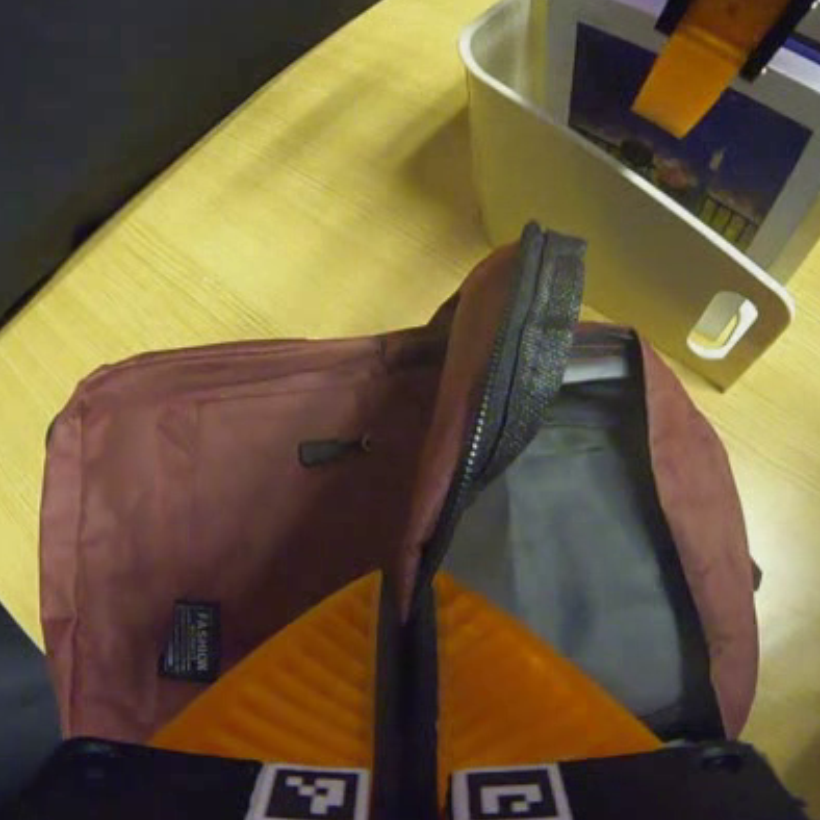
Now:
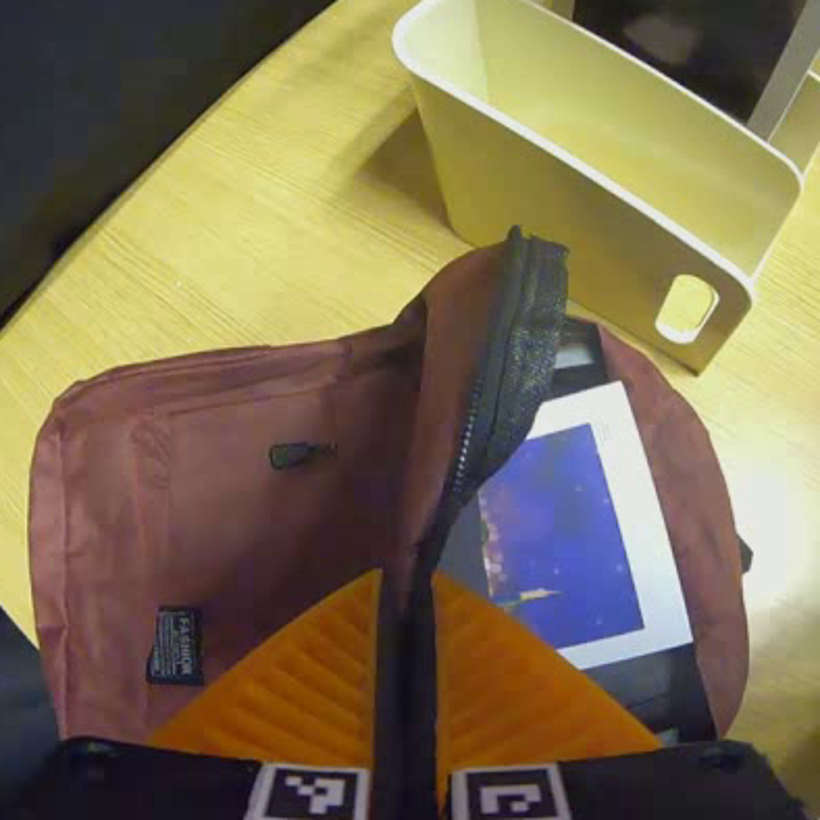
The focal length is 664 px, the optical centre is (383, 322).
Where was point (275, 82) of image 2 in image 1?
[308, 83]
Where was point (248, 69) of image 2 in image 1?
[282, 69]
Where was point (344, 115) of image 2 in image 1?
[377, 121]
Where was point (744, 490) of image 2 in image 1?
[756, 506]
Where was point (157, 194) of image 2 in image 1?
[183, 188]
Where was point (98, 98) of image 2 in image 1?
[138, 85]
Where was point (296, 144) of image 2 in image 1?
[328, 146]
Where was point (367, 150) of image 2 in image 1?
[400, 156]
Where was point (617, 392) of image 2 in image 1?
moved
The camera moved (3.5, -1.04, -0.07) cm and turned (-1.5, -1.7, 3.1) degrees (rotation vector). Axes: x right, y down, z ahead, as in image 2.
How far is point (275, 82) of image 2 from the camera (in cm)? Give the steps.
Match in image 1: (308, 83)
Lens distortion: too large to triangulate
Depth by eye ≈ 59.7 cm
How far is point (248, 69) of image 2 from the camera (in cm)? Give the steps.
Match in image 1: (282, 69)
Lens distortion: too large to triangulate
Depth by eye ≈ 59.6 cm
